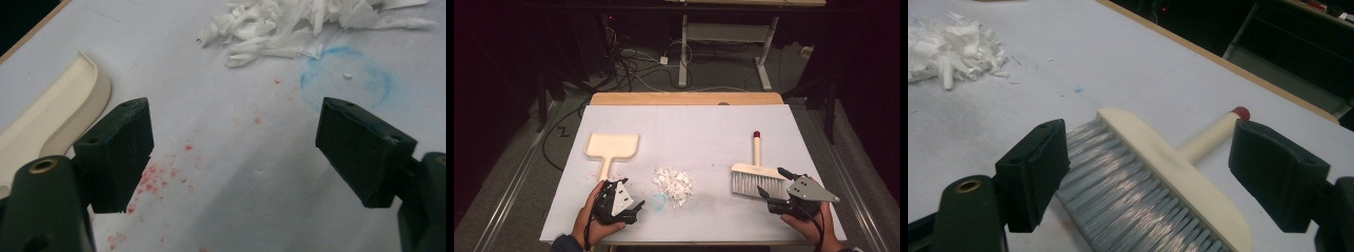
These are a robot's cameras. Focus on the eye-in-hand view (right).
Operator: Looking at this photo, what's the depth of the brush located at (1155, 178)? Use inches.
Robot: around 7.6 inches
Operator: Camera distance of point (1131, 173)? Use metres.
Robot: around 0.190 metres
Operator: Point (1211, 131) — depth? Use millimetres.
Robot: around 263 millimetres
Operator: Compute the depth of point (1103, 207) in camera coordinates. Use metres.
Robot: around 0.163 metres
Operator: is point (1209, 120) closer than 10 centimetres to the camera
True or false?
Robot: false
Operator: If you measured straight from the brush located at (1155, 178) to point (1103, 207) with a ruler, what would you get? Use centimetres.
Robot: around 5.2 centimetres
